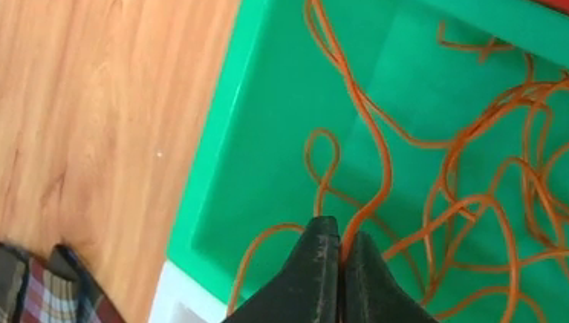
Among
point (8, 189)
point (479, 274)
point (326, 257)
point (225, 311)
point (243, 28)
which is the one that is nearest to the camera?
point (326, 257)

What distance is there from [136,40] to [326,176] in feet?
0.445

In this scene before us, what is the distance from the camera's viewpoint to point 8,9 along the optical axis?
15.51 inches

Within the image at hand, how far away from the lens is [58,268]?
38.4 cm

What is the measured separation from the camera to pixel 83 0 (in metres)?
0.354

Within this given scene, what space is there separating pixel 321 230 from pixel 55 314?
0.285 metres

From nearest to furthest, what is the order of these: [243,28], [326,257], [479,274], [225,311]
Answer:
[326,257] → [243,28] → [225,311] → [479,274]

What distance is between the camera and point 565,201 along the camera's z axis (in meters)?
0.216

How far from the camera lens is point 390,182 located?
0.256 meters

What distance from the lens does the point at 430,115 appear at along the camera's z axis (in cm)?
24.2

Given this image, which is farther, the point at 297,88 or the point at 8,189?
the point at 8,189

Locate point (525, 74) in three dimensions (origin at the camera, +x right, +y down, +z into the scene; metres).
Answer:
(0.082, -0.030, 0.219)

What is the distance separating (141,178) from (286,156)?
139 mm

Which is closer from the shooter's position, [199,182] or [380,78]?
[199,182]

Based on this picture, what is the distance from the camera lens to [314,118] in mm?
234

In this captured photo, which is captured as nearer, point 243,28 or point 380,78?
point 243,28

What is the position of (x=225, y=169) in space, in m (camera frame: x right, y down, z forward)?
(-0.018, 0.002, 0.210)

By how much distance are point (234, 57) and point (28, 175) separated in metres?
0.254

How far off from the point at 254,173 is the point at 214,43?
0.104m

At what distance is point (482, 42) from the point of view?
0.226m

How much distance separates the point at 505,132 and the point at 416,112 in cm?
3.5

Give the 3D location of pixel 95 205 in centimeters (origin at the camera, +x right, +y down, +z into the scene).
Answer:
(-10.2, 2.4, 37.3)

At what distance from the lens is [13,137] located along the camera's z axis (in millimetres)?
409
